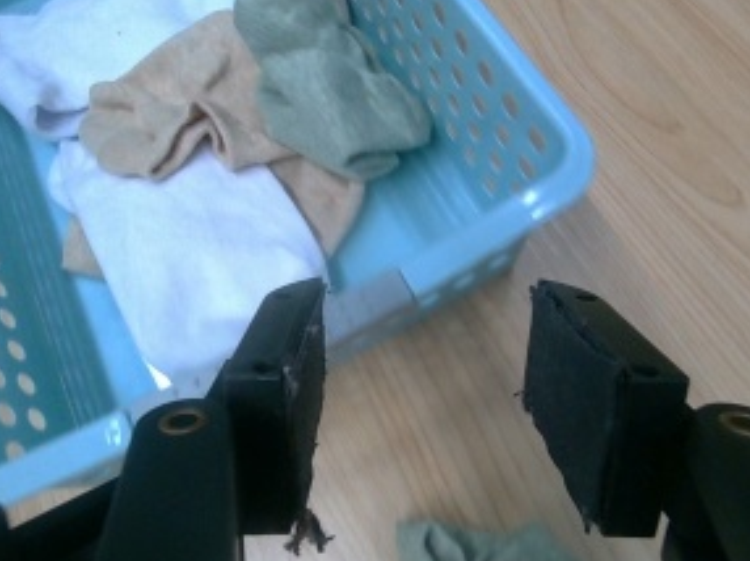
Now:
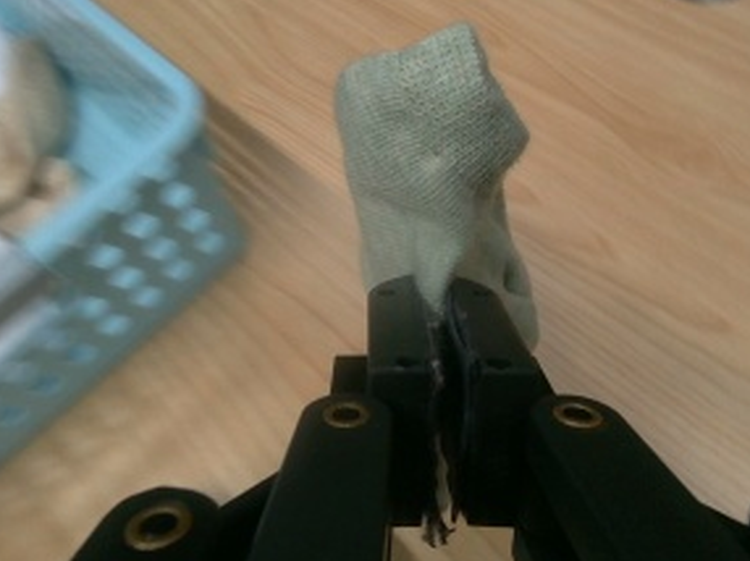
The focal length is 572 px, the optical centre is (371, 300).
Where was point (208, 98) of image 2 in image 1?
hidden
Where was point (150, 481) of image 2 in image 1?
[391, 469]
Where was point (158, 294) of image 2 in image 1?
[439, 299]
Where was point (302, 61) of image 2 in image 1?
[602, 67]
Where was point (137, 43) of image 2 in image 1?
[533, 69]
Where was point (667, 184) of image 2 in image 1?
out of view
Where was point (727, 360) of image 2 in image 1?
out of view
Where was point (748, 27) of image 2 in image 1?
out of view
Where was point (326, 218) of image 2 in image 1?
[601, 255]
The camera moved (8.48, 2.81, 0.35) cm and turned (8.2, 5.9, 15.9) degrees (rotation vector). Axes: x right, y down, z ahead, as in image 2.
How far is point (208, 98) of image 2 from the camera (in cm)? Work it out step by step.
Match in image 1: hidden, so can't triangulate
Depth by eye ~ 27.8 cm
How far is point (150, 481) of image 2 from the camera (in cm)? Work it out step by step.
Match in image 1: (391, 469)
Lens distortion: small
With the camera's turn undone = (391, 469) rotated by (-8.2, -5.9, -15.9) degrees = (392, 556)
Shift in x = 392 - 150 = 242 px
Pixels from centre = 392 - 371 = 21 px
Depth = (focal length * move right - pixels from centre * move ahead) / shift = (572 * 8.48 - 21 * 0.35) / 242 = (4850.56 - 7.35) / 242 = 4843.21 / 242 = 20.0 cm
